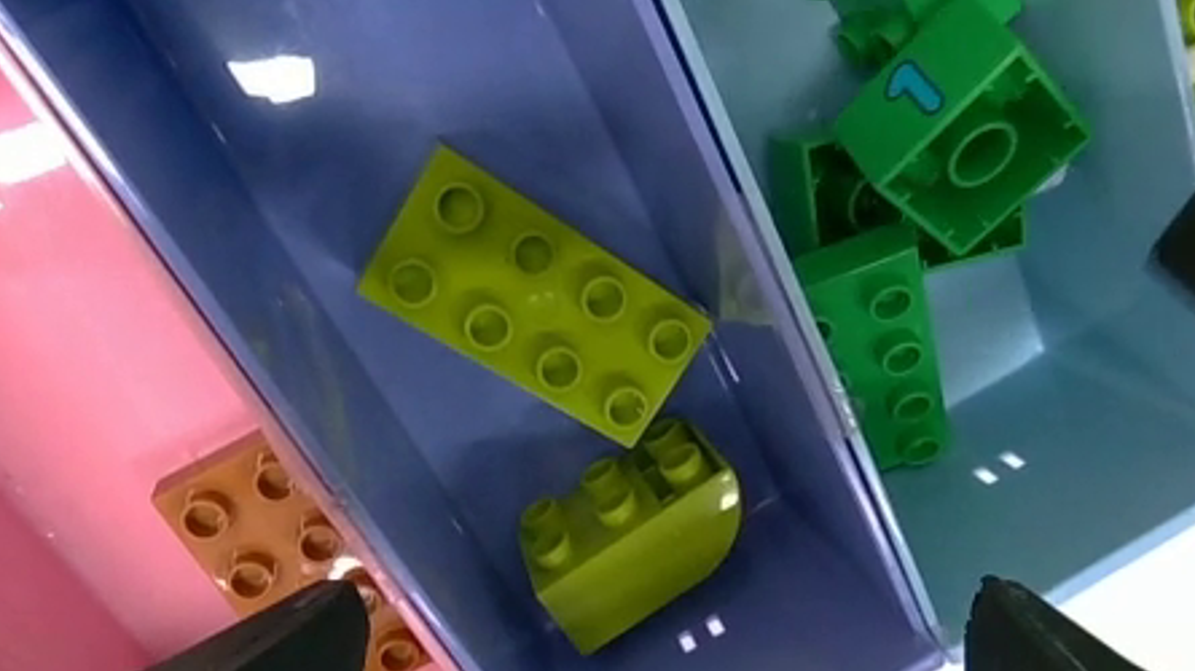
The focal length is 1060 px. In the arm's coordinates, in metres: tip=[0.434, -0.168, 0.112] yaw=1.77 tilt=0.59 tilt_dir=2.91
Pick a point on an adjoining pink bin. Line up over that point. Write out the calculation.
Adjoining pink bin: at (12, 374)
Spot straight below the gripper: (529, 429)
Gap right in the picture ≈ -0.100 m
Gap up in the picture ≈ 0.019 m
Picture right, in the arm's axes = (cos(yaw), sin(yaw)) = (cos(1.77), sin(1.77)) = (-0.198, 0.980)
Picture up, in the arm's axes = (-sin(yaw), cos(yaw)) = (-0.980, -0.198)
Move = gap right × picture right + gap up × picture up = -0.100 × (-0.198, 0.980) + 0.019 × (-0.980, -0.198) = (0.001, -0.102) m
Goal = tip + move = (0.434, -0.168) + (0.001, -0.102) = (0.435, -0.270) m
Distance to move = √(0.001² + (-0.102)²) = 0.102 m
Lined up before moving (within 0.02 m)? 0.102 ≥ 0.02, so no
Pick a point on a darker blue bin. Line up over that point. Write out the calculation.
Darker blue bin: at (256, 20)
Spot straight below the gripper: (529, 429)
Gap right in the picture ≈ -0.048 m
Gap up in the picture ≈ 0.082 m
Picture right, in the arm's axes = (cos(yaw), sin(yaw)) = (cos(1.77), sin(1.77)) = (-0.198, 0.980)
Picture up, in the arm's axes = (-sin(yaw), cos(yaw)) = (-0.980, -0.198)
Move = gap right × picture right + gap up × picture up = -0.048 × (-0.198, 0.980) + 0.082 × (-0.980, -0.198) = (-0.071, -0.063) m
Goal = tip + move = (0.434, -0.168) + (-0.071, -0.063) = (0.363, -0.231) m
Distance to move = √((-0.071)² + (-0.063)²) = 0.095 m
Lined up before moving (within 0.02 m)? 0.095 ≥ 0.02, so no
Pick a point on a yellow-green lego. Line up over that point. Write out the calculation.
Yellow-green lego: at (490, 275)
Spot straight below the gripper: (529, 429)
Gap right in the picture ≈ -0.009 m
Gap up in the picture ≈ 0.037 m
Picture right, in the arm's axes = (cos(yaw), sin(yaw)) = (cos(1.77), sin(1.77)) = (-0.198, 0.980)
Picture up, in the arm's axes = (-sin(yaw), cos(yaw)) = (-0.980, -0.198)
Move = gap right × picture right + gap up × picture up = -0.009 × (-0.198, 0.980) + 0.037 × (-0.980, -0.198) = (-0.034, -0.016) m
Goal = tip + move = (0.434, -0.168) + (-0.034, -0.016) = (0.400, -0.184) m
Distance to move = √((-0.034)² + (-0.016)²) = 0.038 m
Lined up before moving (within 0.02 m)? 0.038 ≥ 0.02, so no
